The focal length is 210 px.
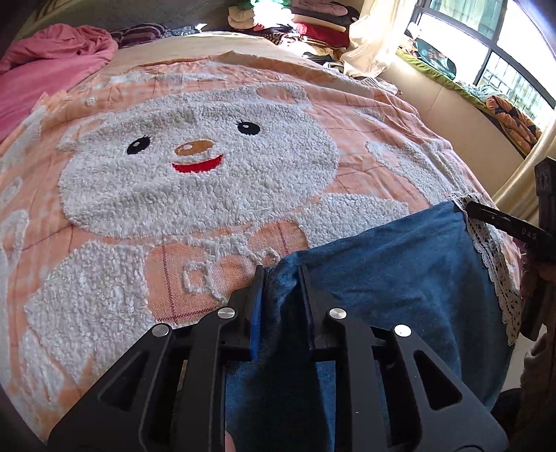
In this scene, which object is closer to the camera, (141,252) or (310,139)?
(141,252)

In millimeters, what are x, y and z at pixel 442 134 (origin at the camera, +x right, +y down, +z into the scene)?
(1208, -636, 1120)

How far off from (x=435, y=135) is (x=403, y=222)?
0.337m

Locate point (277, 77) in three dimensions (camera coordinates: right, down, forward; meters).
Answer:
(0.001, -0.283, 0.351)

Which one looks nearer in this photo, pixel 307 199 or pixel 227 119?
pixel 307 199

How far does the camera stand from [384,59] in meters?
1.089

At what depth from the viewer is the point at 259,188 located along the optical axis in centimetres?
15.9

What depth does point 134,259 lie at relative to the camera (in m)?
0.105

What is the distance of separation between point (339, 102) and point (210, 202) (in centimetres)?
29.2

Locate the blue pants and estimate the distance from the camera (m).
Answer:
(382,278), 0.120 m

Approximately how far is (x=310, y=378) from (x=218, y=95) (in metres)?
0.317

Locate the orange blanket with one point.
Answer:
[104,115]

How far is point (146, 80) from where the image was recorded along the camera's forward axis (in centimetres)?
24.7

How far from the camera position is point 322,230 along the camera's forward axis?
0.147m

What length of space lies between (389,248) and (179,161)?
17.6cm

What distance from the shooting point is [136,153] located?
0.519 ft

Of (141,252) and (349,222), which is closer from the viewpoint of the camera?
(141,252)

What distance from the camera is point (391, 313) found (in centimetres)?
10.5

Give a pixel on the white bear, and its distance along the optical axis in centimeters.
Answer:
(195, 167), 15.9 centimeters

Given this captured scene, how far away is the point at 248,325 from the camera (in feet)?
0.242
